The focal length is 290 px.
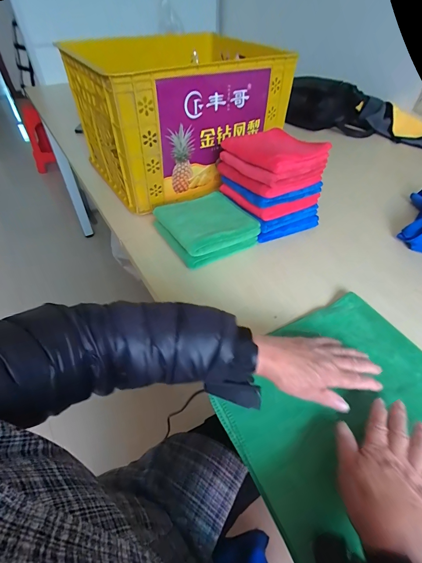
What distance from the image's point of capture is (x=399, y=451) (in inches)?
12.39

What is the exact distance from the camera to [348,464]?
0.30m

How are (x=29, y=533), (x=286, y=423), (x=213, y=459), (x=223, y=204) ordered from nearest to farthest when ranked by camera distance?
(x=29, y=533) < (x=286, y=423) < (x=213, y=459) < (x=223, y=204)

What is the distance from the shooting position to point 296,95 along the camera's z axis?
1.29 meters

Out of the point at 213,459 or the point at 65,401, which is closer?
the point at 65,401

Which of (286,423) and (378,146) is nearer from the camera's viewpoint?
(286,423)

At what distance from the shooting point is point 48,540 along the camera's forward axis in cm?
14.7

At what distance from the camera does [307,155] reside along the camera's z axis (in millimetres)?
592

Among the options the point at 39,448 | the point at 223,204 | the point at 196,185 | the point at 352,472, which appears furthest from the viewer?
the point at 196,185

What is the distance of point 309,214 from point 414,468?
511mm

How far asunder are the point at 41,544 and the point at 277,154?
0.61 meters

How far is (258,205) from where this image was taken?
614 mm

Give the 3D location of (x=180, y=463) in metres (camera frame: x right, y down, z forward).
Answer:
(-0.048, 0.288, 0.460)

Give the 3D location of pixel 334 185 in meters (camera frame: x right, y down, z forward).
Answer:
(0.345, -0.270, 0.816)

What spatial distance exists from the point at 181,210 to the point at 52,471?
0.53 meters

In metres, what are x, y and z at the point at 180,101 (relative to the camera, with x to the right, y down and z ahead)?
(-0.066, -0.390, 0.632)

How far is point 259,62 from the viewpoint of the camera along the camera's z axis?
2.281 feet

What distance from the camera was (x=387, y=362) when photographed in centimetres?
43.6

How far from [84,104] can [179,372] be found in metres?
0.87

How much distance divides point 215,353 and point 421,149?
1348 mm

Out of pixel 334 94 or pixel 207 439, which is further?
pixel 334 94

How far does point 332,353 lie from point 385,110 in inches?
55.88

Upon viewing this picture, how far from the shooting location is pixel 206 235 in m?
0.56
